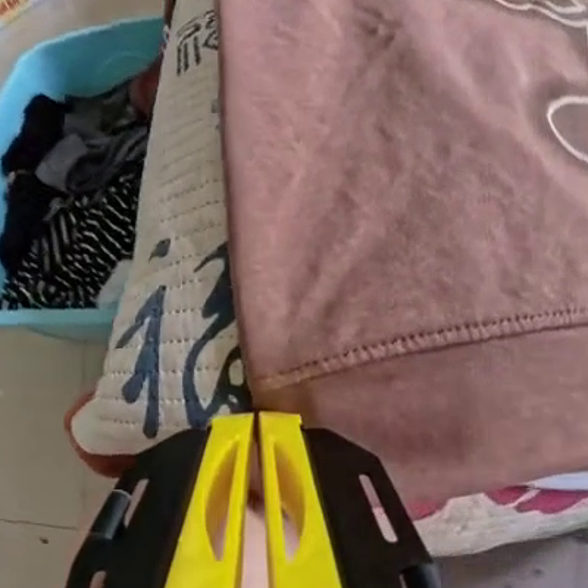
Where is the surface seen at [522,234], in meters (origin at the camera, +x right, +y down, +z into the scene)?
(0.096, -0.029, 0.164)

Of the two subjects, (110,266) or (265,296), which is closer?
(265,296)

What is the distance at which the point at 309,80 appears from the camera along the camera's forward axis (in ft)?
0.733

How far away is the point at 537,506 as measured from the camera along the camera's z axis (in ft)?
0.568

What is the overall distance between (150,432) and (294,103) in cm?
18.4

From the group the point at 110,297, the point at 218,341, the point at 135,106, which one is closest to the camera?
the point at 218,341

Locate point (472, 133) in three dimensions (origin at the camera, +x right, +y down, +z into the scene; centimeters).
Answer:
(8.8, -8.3, 19.5)

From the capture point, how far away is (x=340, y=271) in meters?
0.166

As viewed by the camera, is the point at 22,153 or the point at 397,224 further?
the point at 22,153

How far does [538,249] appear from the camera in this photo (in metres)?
0.160

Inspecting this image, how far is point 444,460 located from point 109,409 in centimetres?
16.7

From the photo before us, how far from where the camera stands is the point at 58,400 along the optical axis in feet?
2.296

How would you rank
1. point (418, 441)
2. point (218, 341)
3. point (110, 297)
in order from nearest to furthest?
1. point (418, 441)
2. point (218, 341)
3. point (110, 297)

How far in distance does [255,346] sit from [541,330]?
11.1cm

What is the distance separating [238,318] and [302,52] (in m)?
0.175

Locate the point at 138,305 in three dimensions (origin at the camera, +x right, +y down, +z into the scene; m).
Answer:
(-0.080, 0.003, 0.208)

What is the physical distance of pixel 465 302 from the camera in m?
0.153

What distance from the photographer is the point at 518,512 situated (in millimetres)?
174

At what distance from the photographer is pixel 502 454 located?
0.142 m

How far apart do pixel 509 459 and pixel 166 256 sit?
7.23 inches

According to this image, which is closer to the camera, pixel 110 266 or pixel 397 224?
pixel 397 224

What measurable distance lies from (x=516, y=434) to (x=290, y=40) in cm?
24.6

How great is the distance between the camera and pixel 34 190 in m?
0.592
